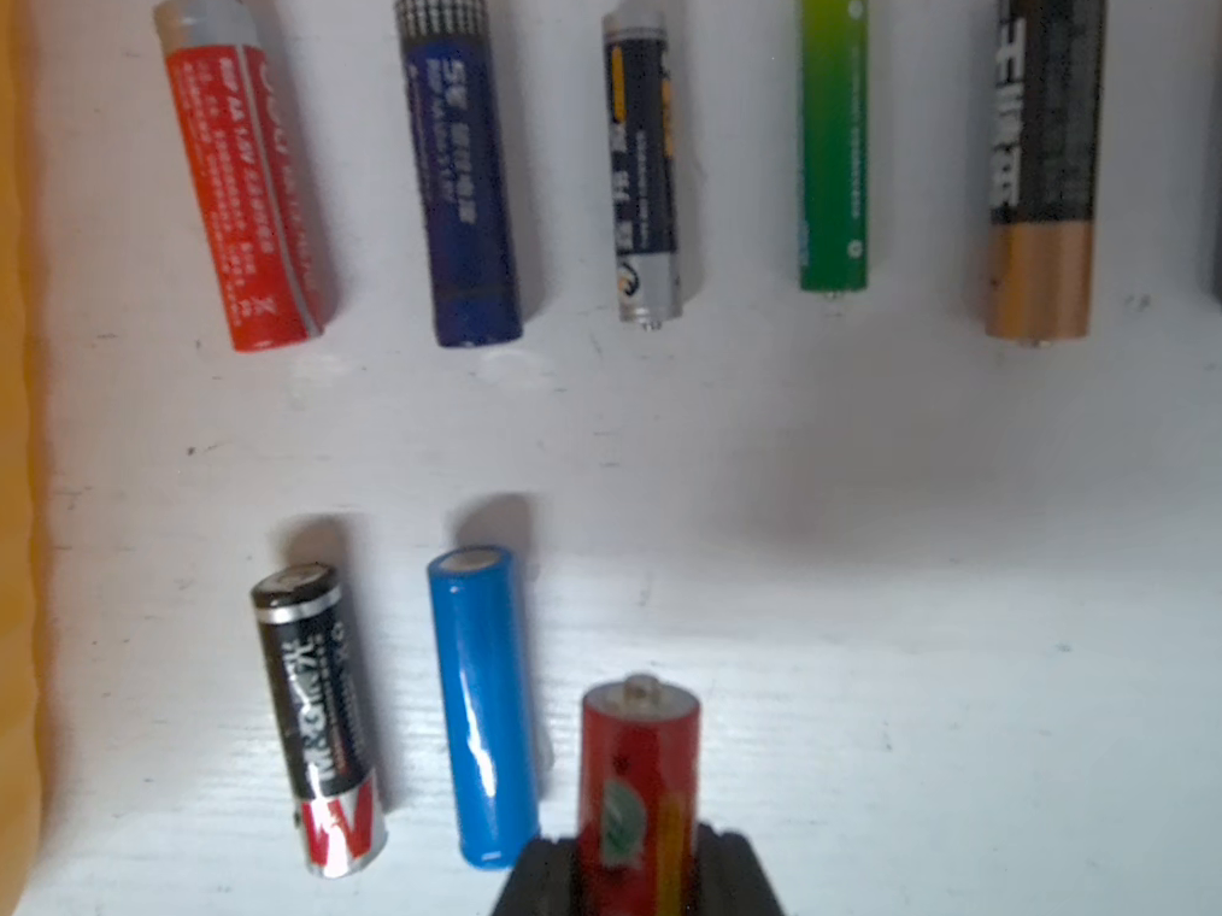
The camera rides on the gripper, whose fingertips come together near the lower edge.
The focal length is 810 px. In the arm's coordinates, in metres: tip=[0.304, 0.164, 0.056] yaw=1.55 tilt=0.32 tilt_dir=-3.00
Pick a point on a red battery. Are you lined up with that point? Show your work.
Red battery: at (640, 773)
Spot straight below the gripper: (623, 876)
Gap right in the picture ≈ 0.003 m
Gap up in the picture ≈ 0.020 m
Picture right, in the arm's axes = (cos(yaw), sin(yaw)) = (cos(1.55), sin(1.55)) = (0.021, 1.000)
Picture up, in the arm's axes = (-sin(yaw), cos(yaw)) = (-1.000, 0.021)
Move = gap right × picture right + gap up × picture up = 0.003 × (0.021, 1.000) + 0.020 × (-1.000, 0.021) = (-0.020, 0.003) m
Target = tip + move = (0.304, 0.164) + (-0.020, 0.003) = (0.284, 0.167) m
Length of the move = √((-0.020)² + 0.003²) = 0.02022 m
Lined up (within 0.02 m)? 0.02022 ≥ 0.02, so no
